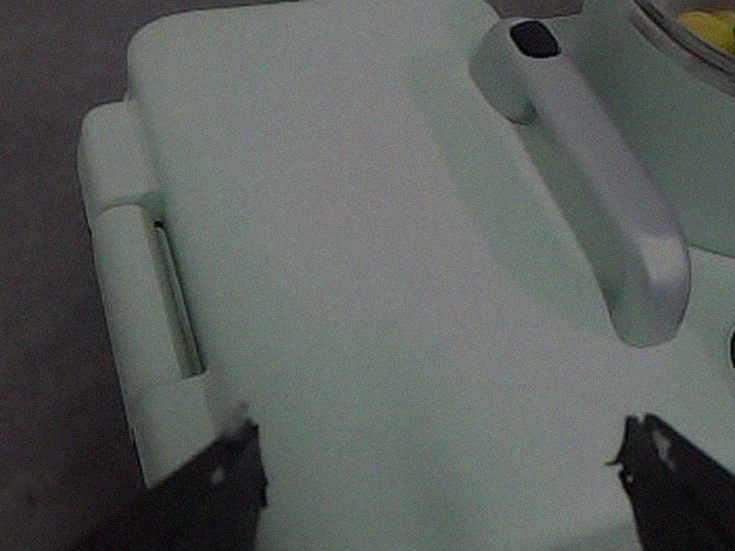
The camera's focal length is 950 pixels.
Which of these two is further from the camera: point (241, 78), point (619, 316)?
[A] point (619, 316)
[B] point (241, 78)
B
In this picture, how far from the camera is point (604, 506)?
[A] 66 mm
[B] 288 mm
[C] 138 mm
B
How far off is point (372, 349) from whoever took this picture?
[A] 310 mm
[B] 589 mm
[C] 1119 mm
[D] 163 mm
A
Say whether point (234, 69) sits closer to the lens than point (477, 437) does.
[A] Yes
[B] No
B
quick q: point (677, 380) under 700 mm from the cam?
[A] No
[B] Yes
B
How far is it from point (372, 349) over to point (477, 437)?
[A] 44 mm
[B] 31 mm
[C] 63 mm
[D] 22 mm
A
